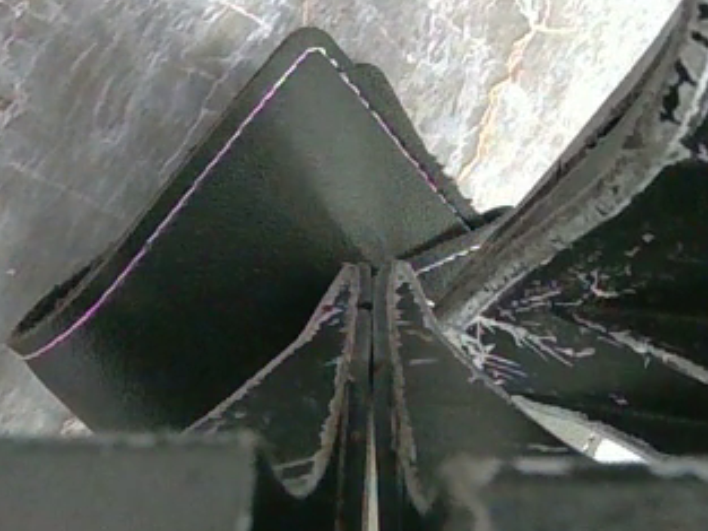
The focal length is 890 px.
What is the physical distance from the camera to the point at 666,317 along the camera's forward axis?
112 mm

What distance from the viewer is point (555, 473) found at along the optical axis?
34 mm

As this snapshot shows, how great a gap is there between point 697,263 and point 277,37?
87mm

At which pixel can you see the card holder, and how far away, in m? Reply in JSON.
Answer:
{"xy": [247, 229], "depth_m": 0.142}

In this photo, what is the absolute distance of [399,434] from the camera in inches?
3.28

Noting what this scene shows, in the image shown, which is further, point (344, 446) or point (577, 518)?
point (344, 446)

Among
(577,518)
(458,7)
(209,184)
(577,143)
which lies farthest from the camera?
(458,7)

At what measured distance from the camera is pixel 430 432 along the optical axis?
0.082 metres

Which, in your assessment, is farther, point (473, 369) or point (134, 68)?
point (134, 68)

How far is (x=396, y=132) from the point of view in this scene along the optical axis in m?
0.155

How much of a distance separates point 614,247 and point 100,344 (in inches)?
2.89

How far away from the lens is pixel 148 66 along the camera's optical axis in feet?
0.477

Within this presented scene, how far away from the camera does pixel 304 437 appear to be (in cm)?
8.2

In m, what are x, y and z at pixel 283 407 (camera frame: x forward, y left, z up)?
(0.090, 0.007, -0.014)

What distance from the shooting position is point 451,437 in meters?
0.081

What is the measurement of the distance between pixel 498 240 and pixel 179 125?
0.191ft

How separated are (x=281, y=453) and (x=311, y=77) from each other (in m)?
0.082

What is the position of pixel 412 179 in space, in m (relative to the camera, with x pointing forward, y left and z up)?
(0.157, -0.011, 0.015)
